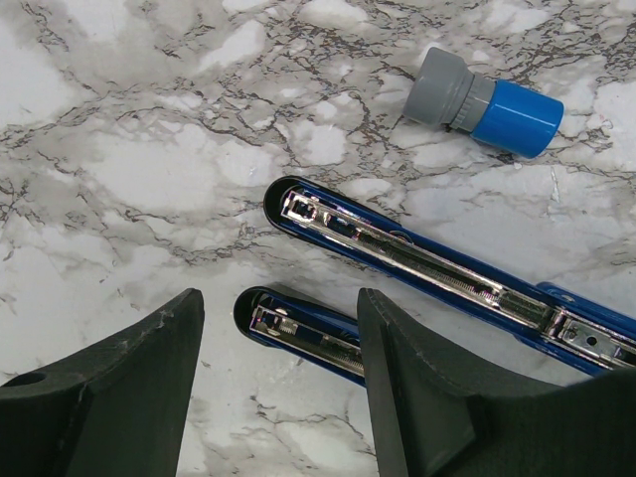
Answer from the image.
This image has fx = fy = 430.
Operator: Estimate the distance between the camera and the point at (438, 73). A rough figure will do. Reply in plain English.
Robot: The depth is 19 cm.
Operator: Estimate how far from the lens the point at (615, 269) is. A rough figure will do. Reply in plain English.
Robot: 21 cm from the camera.
Operator: Camera distance of the point at (253, 119)? A rough figure will do. Reply in plain English.
Robot: I'd say 23 cm.
Operator: Are the camera and the point at (131, 414) more than 20 cm apart? True or false?
Robot: False
Operator: Identify whichever of the point at (384, 371) and the point at (628, 28) lies farther from the camera. Reply in plain English.
Robot: That's the point at (628, 28).
